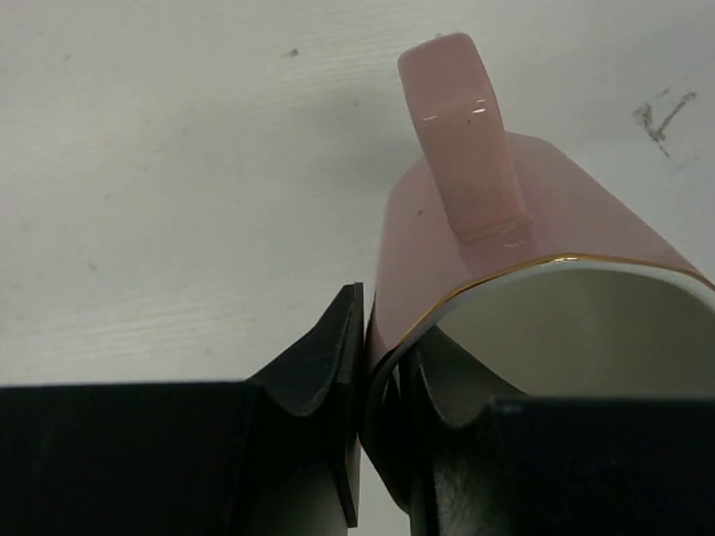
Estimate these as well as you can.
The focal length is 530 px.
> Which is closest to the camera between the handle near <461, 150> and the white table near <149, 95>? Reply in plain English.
Measured from the camera, the closer of the handle near <461, 150> and the white table near <149, 95> is the handle.
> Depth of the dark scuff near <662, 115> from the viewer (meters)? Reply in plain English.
The camera is separated from the dark scuff near <662, 115> by 0.293 meters.
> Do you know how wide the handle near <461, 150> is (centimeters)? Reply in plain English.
A grasp on the handle near <461, 150> requires a jaw opening of about 1.6 centimeters.
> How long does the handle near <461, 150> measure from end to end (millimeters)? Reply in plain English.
Measured end to end, the handle near <461, 150> is approximately 44 millimeters.
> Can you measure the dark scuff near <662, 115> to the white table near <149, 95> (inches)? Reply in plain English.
From the dark scuff near <662, 115> to the white table near <149, 95> it is 11.0 inches.
